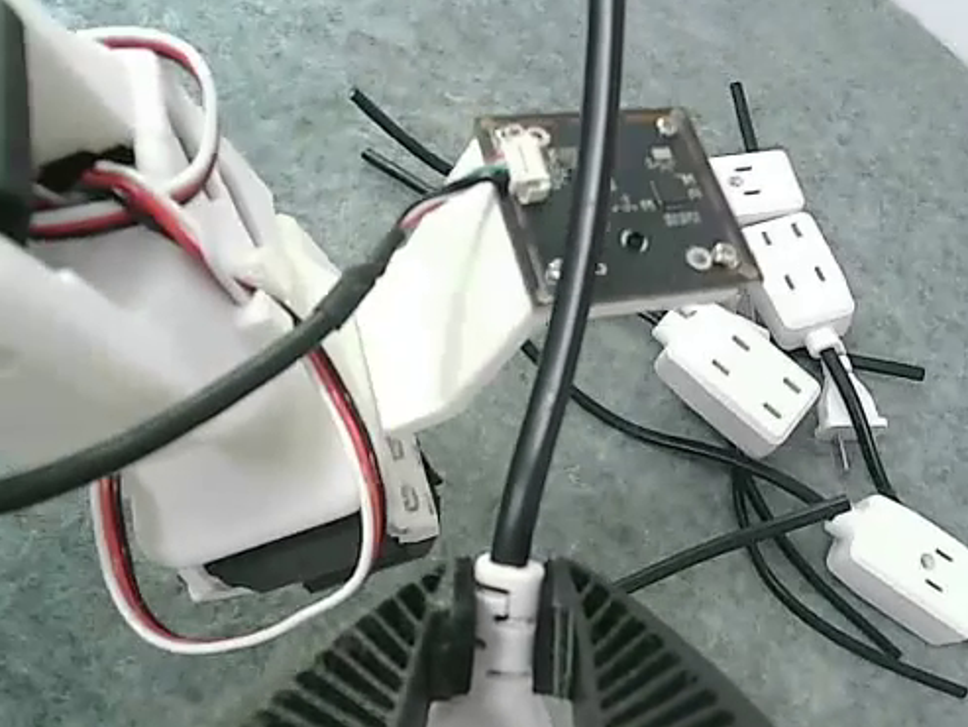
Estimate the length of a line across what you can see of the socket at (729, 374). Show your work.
Physical span ≈ 3.6 cm
Edge pixels: (694, 411), (768, 334)
Span in the image = √((768 − 694)² + (411 − 334)²) = 107 px
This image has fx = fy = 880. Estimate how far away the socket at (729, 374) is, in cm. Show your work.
Distance = focal length × physical span ÷ span in the image = 880 × 3.6 ÷ 107 = 29.6 cm
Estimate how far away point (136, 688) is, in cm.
24.0
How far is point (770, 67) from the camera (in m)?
0.399
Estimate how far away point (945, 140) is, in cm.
40.4
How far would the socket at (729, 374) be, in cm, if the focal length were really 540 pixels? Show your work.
Distance = focal length × physical span ÷ span in the image = 540 × 3.6 ÷ 107 = 18.2 cm
